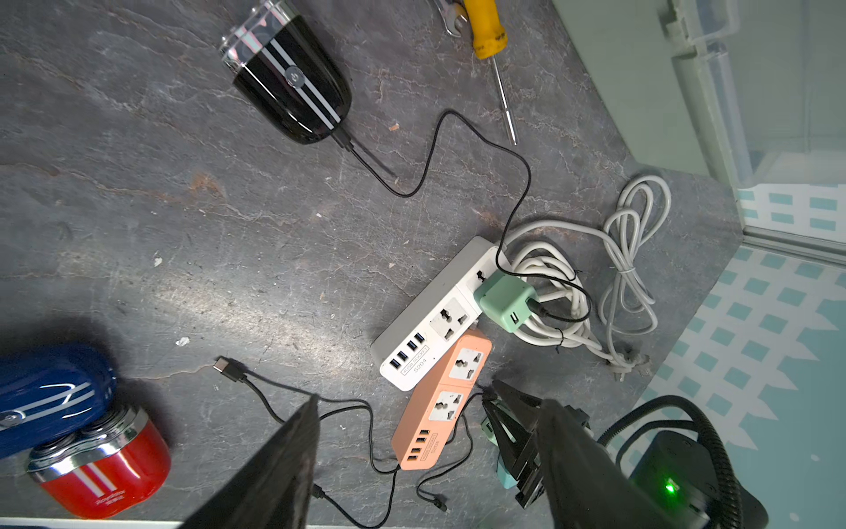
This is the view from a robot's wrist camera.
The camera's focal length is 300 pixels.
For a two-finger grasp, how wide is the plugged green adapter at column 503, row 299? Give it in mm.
52
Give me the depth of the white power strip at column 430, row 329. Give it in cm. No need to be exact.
28
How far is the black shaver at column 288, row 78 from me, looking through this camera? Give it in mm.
173
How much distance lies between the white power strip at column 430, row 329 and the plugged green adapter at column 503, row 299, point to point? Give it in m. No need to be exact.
0.07
